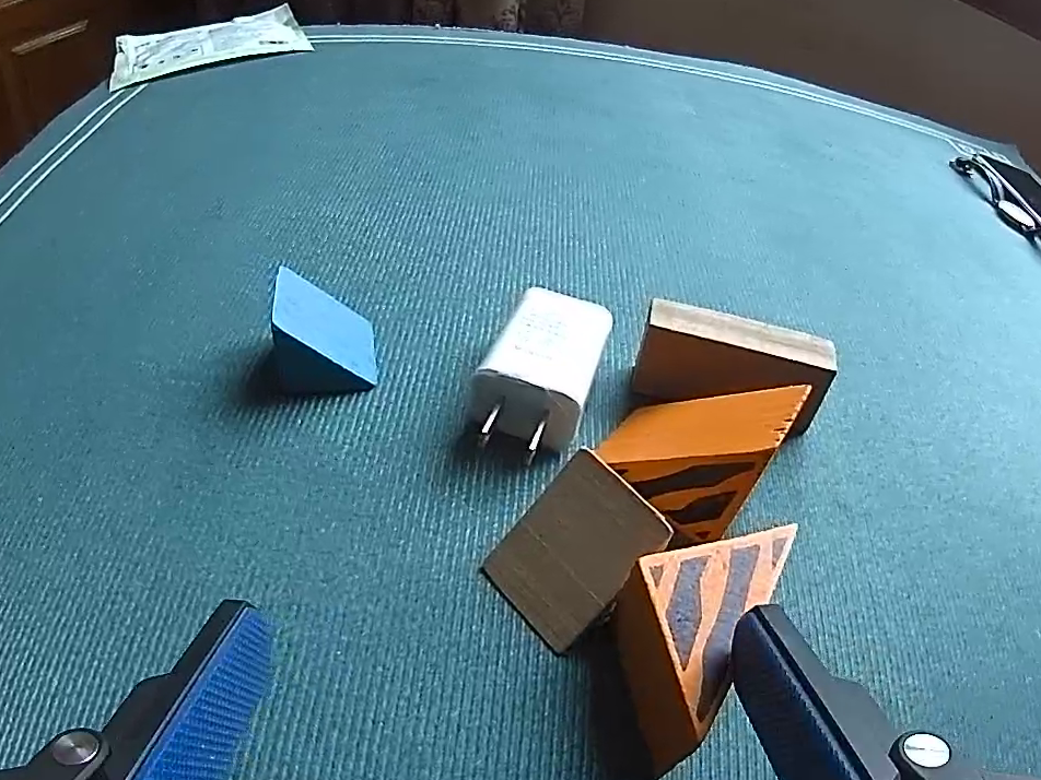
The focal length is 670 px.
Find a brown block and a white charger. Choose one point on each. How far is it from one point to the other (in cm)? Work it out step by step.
Brown block: at (730, 355), depth ≈ 18.5 cm
White charger: at (546, 367), depth ≈ 17.7 cm
Gap across the image ≈ 5.5 cm
Depth gap = 18.5 - 17.7 = 0.8 cm
Distance = √(gap across the image² + depth gap²) = √(5.5² + 0.8²) = 5.6 cm
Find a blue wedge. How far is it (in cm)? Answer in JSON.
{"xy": [320, 341], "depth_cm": 18.6}
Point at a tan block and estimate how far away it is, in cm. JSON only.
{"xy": [577, 548], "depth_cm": 14.7}
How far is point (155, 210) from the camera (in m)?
0.26
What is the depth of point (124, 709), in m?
0.08
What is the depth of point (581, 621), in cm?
14.5
